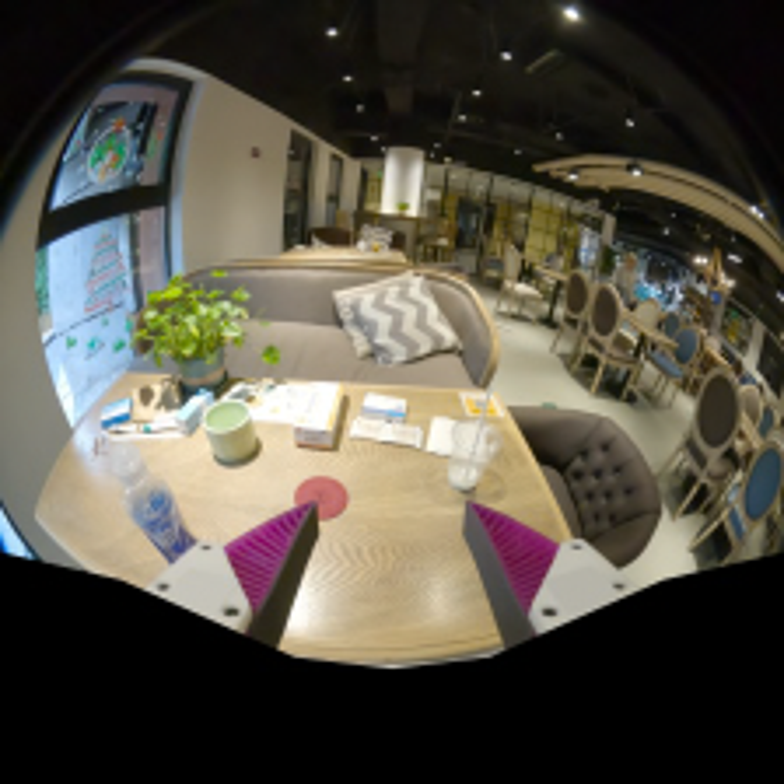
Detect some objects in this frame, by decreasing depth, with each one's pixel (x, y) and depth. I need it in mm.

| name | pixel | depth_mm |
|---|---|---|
| green potted plant | [607, 260] | 4684 |
| wooden dining chair | [512, 288] | 3611 |
| wooden dining chair | [575, 306] | 2559 |
| wooden dining chair | [607, 309] | 2046 |
| gray sofa | [295, 299] | 1560 |
| gray chevron pillow | [404, 323] | 1369 |
| brown tufted armchair | [610, 498] | 695 |
| blue and white box | [379, 407] | 677 |
| light green cup | [229, 425] | 559 |
| green potted plant | [187, 323] | 555 |
| red round coaster | [330, 495] | 488 |
| clear drinking glass | [474, 442] | 483 |

